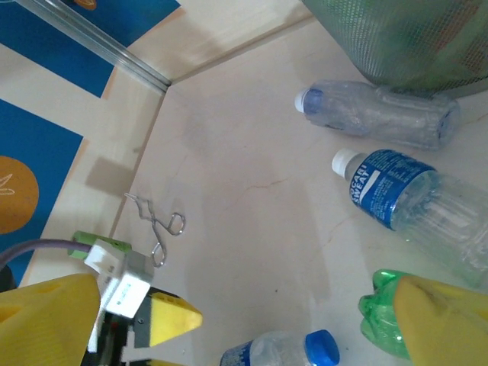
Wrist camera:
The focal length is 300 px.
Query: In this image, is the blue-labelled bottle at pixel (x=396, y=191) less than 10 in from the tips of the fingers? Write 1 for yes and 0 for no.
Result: 1
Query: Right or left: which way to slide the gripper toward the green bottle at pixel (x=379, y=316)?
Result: right
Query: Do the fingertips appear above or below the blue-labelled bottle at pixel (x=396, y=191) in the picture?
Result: below
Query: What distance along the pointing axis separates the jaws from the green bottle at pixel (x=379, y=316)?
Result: ~3.3 in
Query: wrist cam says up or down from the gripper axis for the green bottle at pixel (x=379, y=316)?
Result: down
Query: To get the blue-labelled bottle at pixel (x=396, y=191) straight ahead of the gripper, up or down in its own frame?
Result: down
